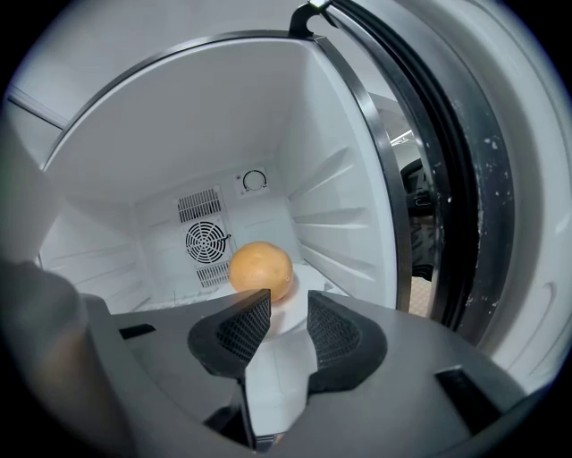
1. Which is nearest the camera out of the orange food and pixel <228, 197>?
The orange food.
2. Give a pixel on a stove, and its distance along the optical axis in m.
Not found.
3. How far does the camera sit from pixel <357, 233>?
0.097 m.
